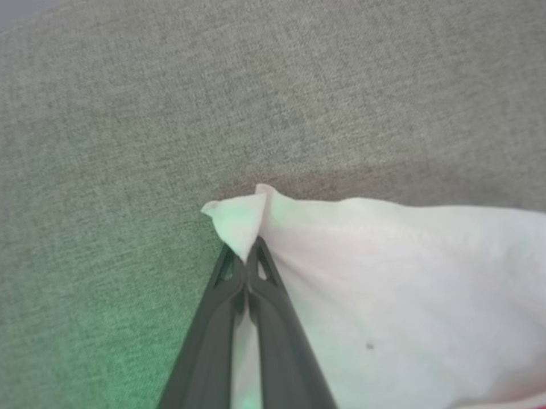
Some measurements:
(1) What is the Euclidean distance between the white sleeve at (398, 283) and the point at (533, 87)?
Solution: 9 cm
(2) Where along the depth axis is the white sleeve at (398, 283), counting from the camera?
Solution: 10 cm
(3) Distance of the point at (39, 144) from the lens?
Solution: 10 cm
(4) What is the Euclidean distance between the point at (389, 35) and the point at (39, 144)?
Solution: 14 cm
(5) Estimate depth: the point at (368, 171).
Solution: 10 cm
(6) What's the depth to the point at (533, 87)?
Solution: 10 cm
